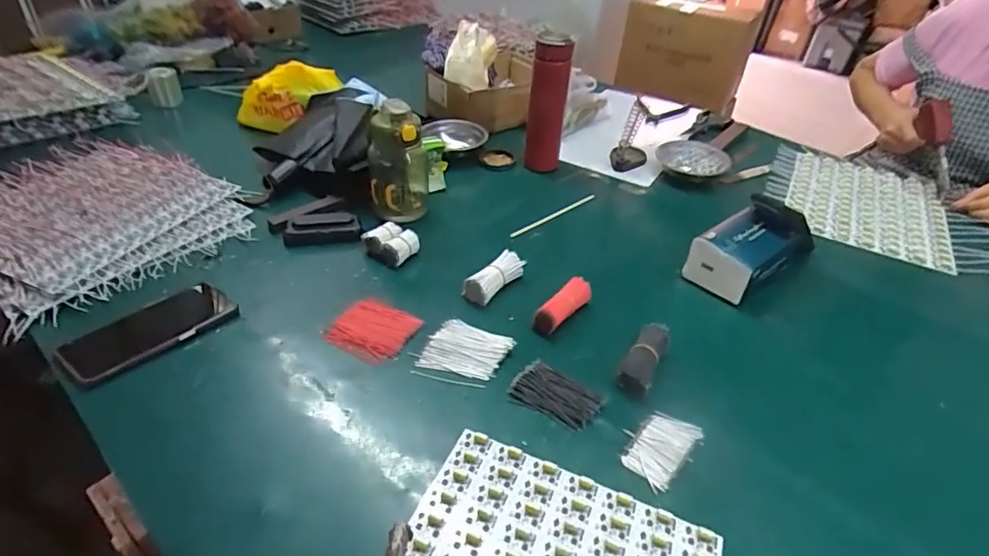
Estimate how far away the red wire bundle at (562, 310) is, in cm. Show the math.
Edge pixels: (535, 331), (588, 282)
Physical size ≈ 9.1 cm
Size in pixels = √((588 - 535)² + (331 - 282)²) = 72 px
Focal length ≈ 530 px
Distance from the camera = focal length × physical size / size in pixels = 530 × 9.1 / 72 = 67.0 cm
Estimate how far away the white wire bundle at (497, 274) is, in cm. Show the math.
Edge pixels: (466, 300), (519, 256)
Physical size ≈ 9.0 cm
Size in pixels = √((519 - 466)² + (300 - 256)²) = 69 px
Distance from the camera = focal length × physical size / size in pixels = 530 × 9.0 / 69 = 69.1 cm
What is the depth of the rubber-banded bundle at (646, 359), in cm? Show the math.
Edge pixels: (657, 323), (628, 393)
Physical size ≈ 8.4 cm
Size in pixels = √((657 - 628)² + (393 - 323)²) = 76 px
Distance from the camera = focal length × physical size / size in pixels = 530 × 8.4 / 76 = 58.6 cm
